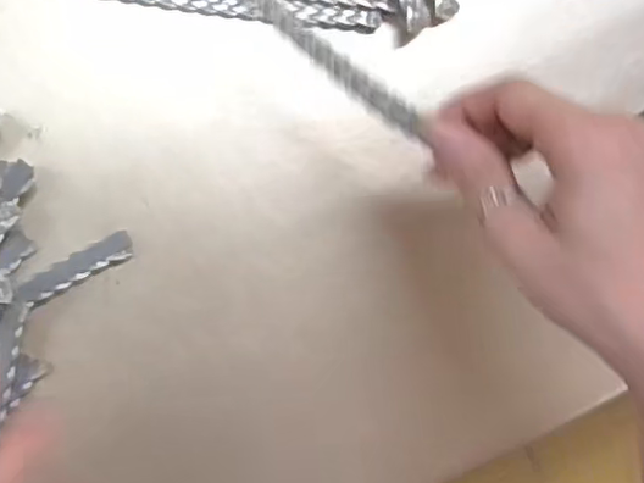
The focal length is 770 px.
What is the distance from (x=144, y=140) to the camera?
34.9cm

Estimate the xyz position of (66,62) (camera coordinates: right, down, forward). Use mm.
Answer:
(-118, -83, 341)

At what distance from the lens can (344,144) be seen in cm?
36.9

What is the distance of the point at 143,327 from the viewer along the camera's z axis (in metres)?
0.345

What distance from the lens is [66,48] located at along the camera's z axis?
0.340 m

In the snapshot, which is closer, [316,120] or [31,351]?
[31,351]

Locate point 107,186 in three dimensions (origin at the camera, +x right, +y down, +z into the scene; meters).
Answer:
(-0.099, -0.025, 0.343)

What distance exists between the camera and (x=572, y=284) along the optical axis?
0.278 metres

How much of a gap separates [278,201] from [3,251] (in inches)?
5.00

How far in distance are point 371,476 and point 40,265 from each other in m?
0.186

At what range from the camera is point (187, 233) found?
0.351 meters

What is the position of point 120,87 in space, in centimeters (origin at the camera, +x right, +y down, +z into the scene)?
(-9.5, -7.2, 34.8)

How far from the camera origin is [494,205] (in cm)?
29.6

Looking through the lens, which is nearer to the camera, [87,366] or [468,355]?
[87,366]

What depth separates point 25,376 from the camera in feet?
1.083

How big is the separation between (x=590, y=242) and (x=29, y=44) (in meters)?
0.249

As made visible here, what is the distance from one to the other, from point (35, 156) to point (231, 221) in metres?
0.094

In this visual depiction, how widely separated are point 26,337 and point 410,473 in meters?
0.194

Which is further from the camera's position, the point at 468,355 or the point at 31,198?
the point at 468,355

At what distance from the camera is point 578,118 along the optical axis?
277 millimetres

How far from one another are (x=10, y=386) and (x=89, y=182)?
96 mm
